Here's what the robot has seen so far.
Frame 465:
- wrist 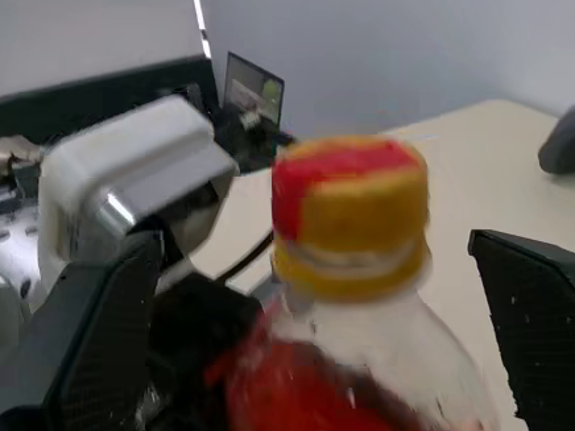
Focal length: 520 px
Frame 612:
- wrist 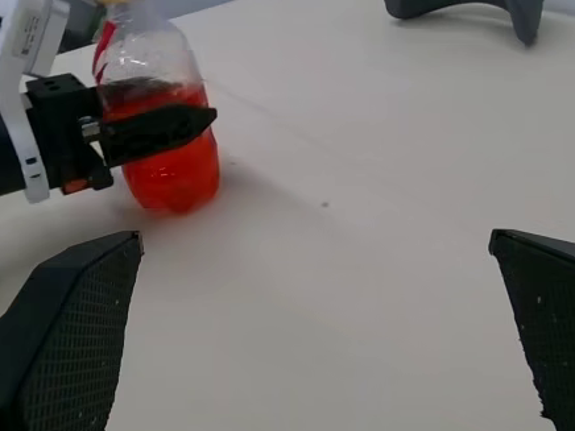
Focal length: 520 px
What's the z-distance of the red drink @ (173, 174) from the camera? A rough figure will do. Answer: 331 millimetres
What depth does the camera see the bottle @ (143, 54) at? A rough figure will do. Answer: 291 millimetres
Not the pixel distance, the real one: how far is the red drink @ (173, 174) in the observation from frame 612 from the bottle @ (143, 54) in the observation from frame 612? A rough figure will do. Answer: 77 millimetres
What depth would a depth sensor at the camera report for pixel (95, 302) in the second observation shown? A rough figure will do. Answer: 77 millimetres
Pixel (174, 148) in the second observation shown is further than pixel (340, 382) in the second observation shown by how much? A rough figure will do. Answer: 82 millimetres
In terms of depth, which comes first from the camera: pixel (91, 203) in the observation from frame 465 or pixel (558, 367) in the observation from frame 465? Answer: pixel (558, 367) in the observation from frame 465
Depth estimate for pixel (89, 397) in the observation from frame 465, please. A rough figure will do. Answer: 66 millimetres
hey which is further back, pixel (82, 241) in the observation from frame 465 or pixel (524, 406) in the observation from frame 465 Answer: pixel (82, 241) in the observation from frame 465
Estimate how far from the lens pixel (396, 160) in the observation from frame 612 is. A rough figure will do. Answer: 385 millimetres
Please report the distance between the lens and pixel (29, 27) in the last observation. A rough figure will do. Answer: 252 millimetres
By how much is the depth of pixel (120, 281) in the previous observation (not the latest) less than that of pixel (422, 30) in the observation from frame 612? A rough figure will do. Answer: 513 millimetres
